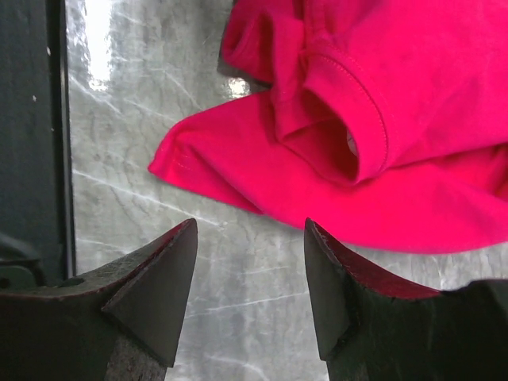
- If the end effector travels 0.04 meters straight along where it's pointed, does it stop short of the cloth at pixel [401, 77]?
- Yep.
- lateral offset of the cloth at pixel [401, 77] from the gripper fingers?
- Right 0.080 meters.
